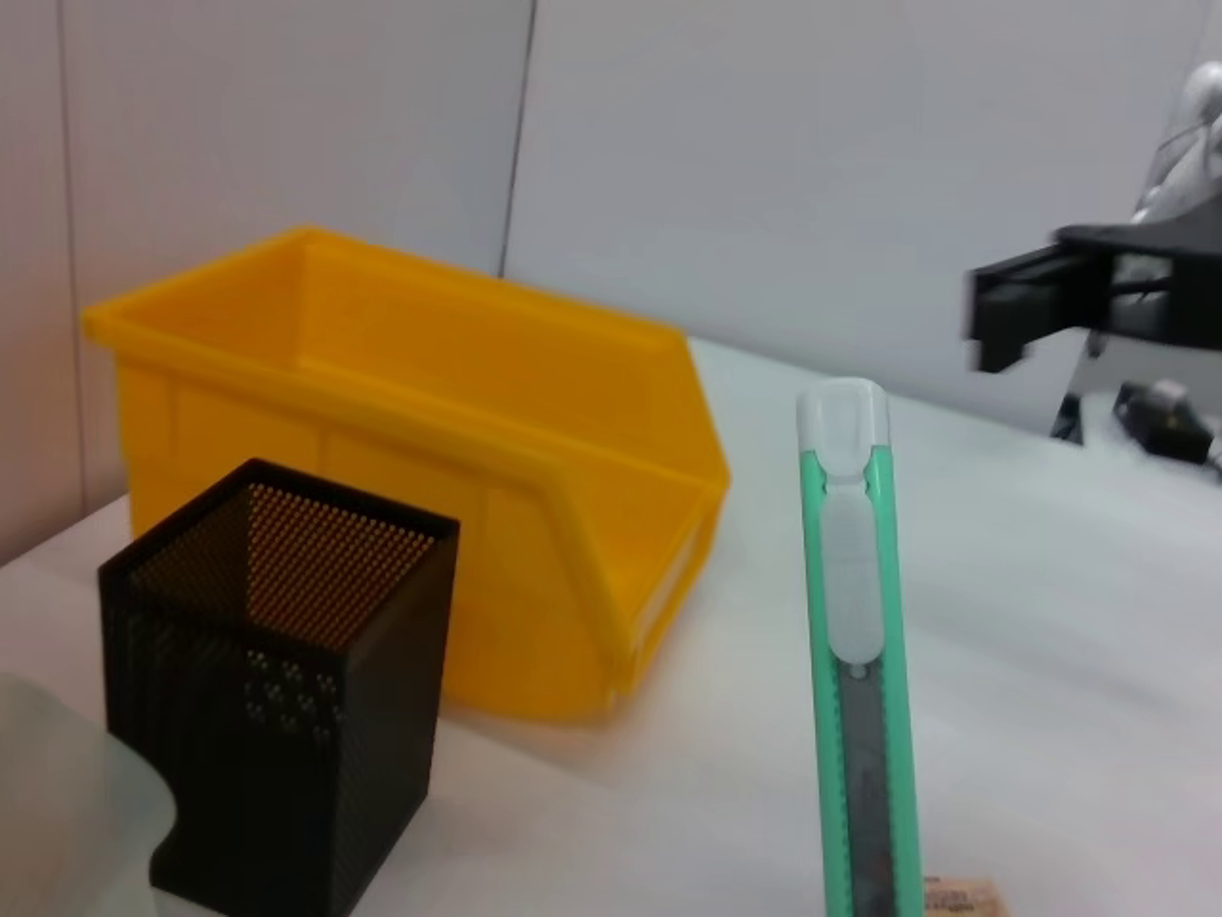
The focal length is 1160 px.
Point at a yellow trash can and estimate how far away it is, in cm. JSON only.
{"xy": [422, 476], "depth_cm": 39.1}
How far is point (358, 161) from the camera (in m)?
0.641
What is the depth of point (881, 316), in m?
0.786
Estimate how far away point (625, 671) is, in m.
0.404
